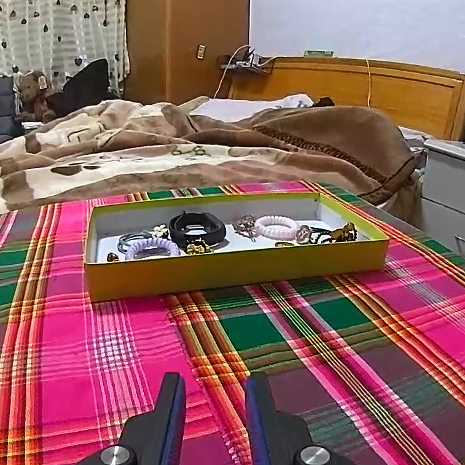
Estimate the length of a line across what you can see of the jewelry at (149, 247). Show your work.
True span ≈ 4.7 cm
Edges: (127, 250), (176, 245)
Span in the image = √((176 - 127)² + (250 - 245)²) = 49 px
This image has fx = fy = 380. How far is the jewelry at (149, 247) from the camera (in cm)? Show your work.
Distance from the camera = focal length · true span / span in the image = 380 · 4.7 / 49 = 36.4 cm
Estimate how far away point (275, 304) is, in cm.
29.7
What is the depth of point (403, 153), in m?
0.922
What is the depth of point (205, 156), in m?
1.065
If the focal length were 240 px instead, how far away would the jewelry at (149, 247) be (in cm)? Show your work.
Distance from the camera = focal length · true span / span in the image = 240 · 4.7 / 49 = 23.0 cm
